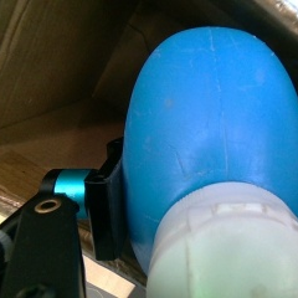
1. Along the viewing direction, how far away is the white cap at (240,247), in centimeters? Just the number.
4.9
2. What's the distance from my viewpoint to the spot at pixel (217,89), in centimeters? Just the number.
7.4
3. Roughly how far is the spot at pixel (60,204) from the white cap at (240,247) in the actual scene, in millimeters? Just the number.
48
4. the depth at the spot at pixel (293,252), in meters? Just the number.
0.048
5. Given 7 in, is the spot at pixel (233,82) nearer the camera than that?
yes
